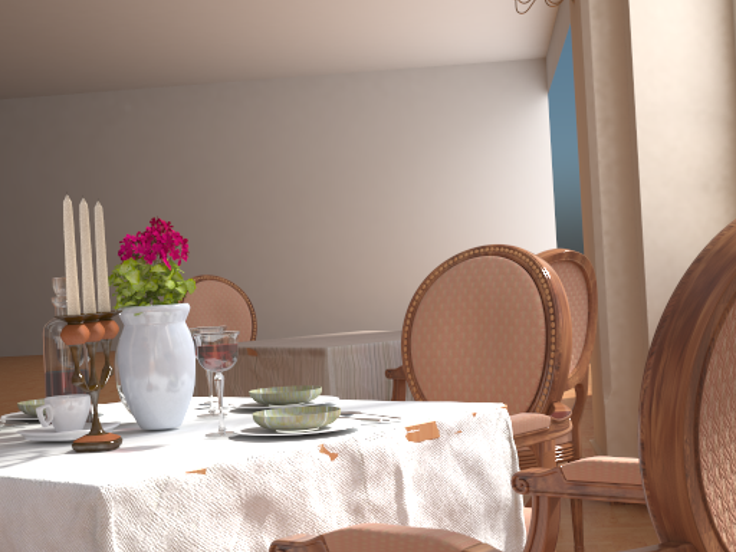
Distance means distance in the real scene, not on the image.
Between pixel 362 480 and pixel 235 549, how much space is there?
0.24m

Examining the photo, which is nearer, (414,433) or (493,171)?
(414,433)

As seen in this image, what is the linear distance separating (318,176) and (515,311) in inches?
666

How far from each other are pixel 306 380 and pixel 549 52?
47.7 feet

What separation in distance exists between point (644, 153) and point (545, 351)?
217cm

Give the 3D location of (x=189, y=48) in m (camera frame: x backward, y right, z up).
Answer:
(-16.50, -2.32, 2.95)

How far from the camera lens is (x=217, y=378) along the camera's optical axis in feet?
5.47

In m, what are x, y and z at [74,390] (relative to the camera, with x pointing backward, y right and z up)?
(-1.82, -0.42, -0.16)

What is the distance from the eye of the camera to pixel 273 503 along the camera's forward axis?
1.50 meters

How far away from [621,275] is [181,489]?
3.45 m

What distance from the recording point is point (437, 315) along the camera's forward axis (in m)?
2.60

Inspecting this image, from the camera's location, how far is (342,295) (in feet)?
63.2

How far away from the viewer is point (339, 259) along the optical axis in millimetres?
19260

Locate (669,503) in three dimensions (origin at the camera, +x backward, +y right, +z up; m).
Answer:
(-1.16, 0.27, -0.21)

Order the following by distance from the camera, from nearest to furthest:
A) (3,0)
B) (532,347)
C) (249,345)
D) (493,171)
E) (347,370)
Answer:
(532,347) < (347,370) < (249,345) < (3,0) < (493,171)

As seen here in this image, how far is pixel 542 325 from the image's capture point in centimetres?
244

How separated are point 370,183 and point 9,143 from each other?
18.6 feet

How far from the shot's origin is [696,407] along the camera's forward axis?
1.15 meters

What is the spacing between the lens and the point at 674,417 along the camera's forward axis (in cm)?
114

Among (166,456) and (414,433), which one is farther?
(414,433)

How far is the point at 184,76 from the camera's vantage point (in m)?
18.7

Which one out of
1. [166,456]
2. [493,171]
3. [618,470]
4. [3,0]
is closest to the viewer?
[166,456]

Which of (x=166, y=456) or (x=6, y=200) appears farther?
(x=6, y=200)
